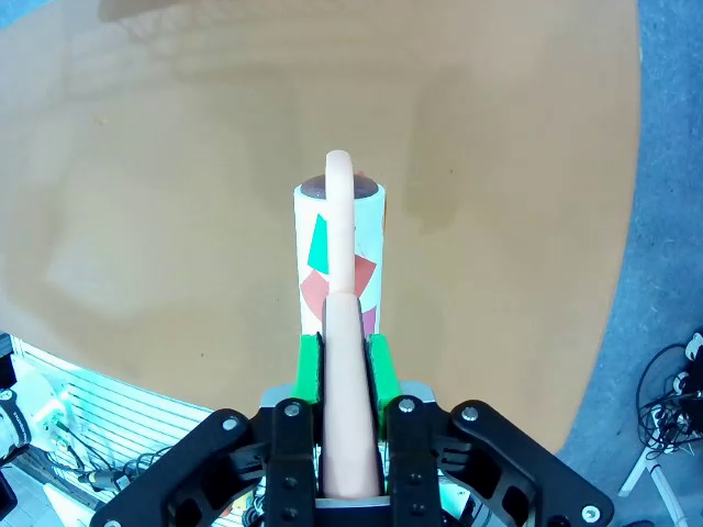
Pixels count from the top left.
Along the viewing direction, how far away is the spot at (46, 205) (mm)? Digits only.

484

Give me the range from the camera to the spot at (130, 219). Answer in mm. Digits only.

451

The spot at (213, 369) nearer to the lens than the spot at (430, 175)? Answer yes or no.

No.

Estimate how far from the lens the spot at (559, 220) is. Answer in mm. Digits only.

360

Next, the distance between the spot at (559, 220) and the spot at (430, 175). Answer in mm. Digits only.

140

